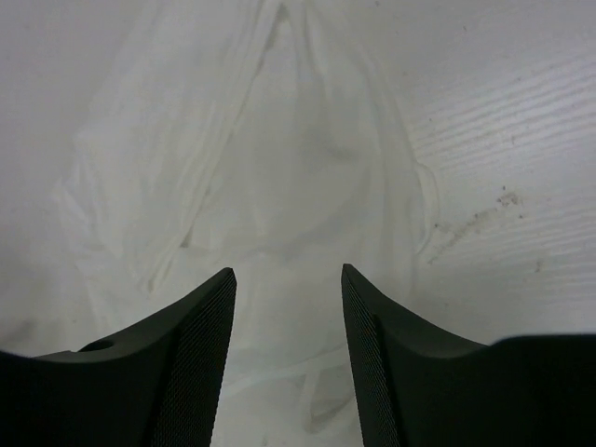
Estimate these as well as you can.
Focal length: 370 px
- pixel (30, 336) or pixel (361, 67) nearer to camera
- Pixel (361, 67)
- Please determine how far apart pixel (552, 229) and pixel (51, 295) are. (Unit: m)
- 0.393 metres
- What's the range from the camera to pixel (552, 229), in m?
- 0.168 metres
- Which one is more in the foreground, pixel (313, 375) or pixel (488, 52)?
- Pixel (488, 52)
